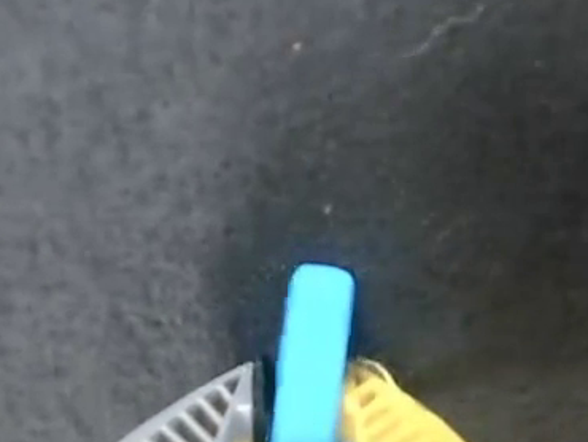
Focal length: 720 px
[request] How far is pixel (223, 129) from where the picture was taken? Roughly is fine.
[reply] 9 cm
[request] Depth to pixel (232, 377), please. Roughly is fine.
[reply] 11 cm
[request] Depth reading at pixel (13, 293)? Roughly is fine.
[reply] 11 cm
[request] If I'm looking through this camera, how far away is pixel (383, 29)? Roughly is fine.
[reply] 9 cm
